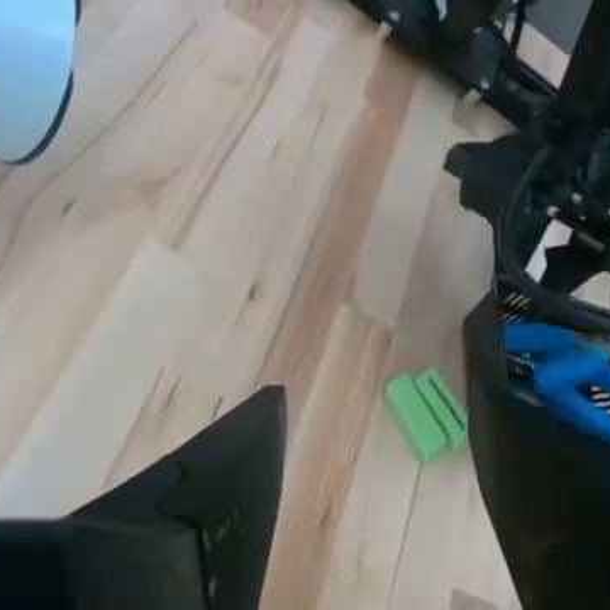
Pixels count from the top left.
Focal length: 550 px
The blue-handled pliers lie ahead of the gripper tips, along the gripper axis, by 25.2 cm.
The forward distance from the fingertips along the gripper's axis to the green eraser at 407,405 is 22.5 cm.
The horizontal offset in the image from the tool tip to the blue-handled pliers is 15.7 cm right.
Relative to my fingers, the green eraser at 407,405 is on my right.
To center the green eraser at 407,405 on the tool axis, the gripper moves 3.8 cm right and 12.8 cm down.
